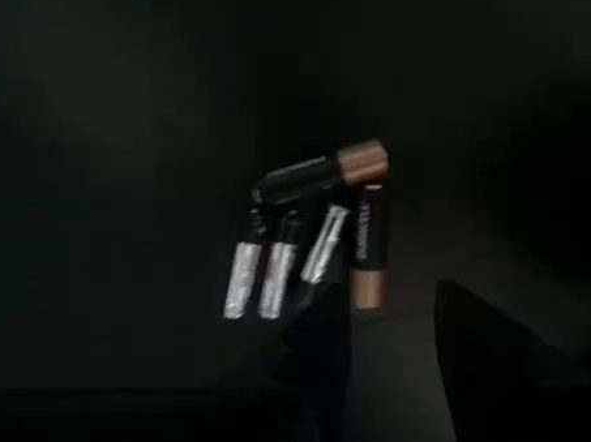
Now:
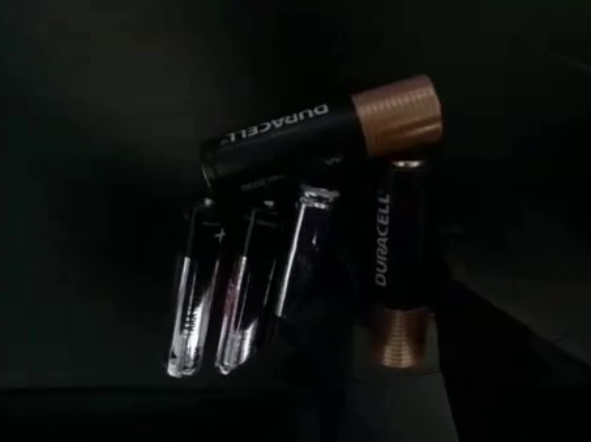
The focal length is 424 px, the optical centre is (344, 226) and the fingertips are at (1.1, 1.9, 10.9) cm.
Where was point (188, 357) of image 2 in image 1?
[239, 305]
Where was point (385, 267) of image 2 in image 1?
[365, 246]
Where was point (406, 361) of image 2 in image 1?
[372, 303]
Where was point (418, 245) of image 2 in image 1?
[374, 232]
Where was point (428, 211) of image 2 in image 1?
[381, 212]
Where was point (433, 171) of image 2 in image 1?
[383, 189]
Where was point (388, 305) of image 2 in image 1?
[357, 268]
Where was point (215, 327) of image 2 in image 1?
[258, 287]
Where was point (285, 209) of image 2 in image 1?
[304, 214]
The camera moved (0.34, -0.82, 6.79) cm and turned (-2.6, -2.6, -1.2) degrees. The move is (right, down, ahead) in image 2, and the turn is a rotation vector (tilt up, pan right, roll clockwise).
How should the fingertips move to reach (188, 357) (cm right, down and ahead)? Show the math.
In image 1: (239, 305)
Lens distortion: small
Without the rotation = (239, 305) rotated by (2.6, 2.6, 1.2) degrees = (258, 283)
Parallax in y = 283 − 357 = -74 px
Pixels from centre = 283 − 226 = 57 px
Depth = (focal length × move down − pixels from centre × move ahead) ÷ parallax = (424 × (-0.82) − 57 × 6.79) ÷ (-74) = (-347.68 − 387.03) ÷ (-74) = -734.71 ÷ (-74) = 9.9 cm
Right of the camera = (x − centre x) × depth ÷ focal length = (188 − 344) × 9.9 ÷ 424 = -3.6 cm
Down from the camera = (y − centre y) × depth ÷ focal length = (357 − 226) × 9.9 ÷ 424 = 3.1 cm
From the fingertips = (right, down, depth) − fingertips = (-3.6, 3.1, 9.9) − (1.1, 1.9, 10.9) = (-4.7, 1.2, -1.0) cm
Between the fingers? maybe
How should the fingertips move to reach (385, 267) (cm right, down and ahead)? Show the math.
In image 1: (365, 246)
Lens distortion: small
Without the rotation = (365, 246) rotated by (2.6, 2.6, 1.2) degrees = (384, 227)
Parallax in y = 227 − 267 = -40 px
Pixels from centre = 227 − 226 = 1 px
Depth = (focal length × move down − pixels from centre × move ahead) ÷ parallax = (424 × (-0.82) − 1 × 6.79) ÷ (-40) = (-347.68 − 6.79) ÷ (-40) = -354.47 ÷ (-40) = 8.9 cm
Right of the camera = (x − centre x) × depth ÷ focal length = (385 − 344) × 8.9 ÷ 424 = 0.9 cm
Down from the camera = (y − centre y) × depth ÷ focal length = (267 − 226) × 8.9 ÷ 424 = 0.9 cm
From the fingertips = (right, down, depth) − fingertips = (0.9, 0.9, 8.9) − (1.1, 1.9, 10.9) = (-0.2, -1.0, -2.0) cm
Between the fingers? maybe
